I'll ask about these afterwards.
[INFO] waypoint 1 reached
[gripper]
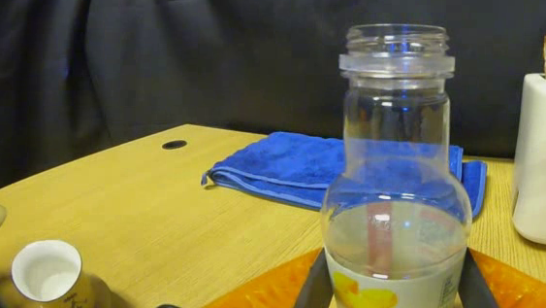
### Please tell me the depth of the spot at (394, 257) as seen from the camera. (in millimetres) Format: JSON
{"result_mm": 85}

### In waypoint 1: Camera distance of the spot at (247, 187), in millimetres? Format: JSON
{"result_mm": 376}

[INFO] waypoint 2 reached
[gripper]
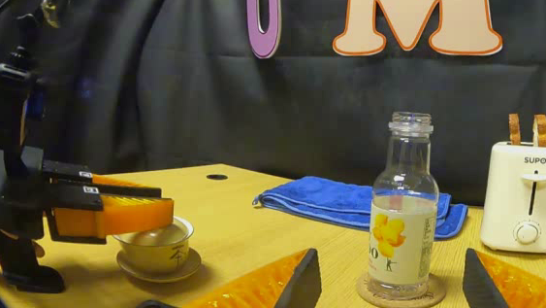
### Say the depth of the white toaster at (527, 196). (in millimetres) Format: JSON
{"result_mm": 258}

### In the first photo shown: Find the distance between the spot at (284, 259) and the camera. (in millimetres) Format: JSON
{"result_mm": 252}

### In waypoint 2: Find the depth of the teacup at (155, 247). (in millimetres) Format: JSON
{"result_mm": 251}

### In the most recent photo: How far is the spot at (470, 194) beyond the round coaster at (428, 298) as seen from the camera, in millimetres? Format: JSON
{"result_mm": 267}

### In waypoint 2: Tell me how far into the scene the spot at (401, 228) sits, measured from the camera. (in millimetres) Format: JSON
{"result_mm": 219}

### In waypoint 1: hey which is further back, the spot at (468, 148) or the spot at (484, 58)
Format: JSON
{"result": "spot at (468, 148)"}

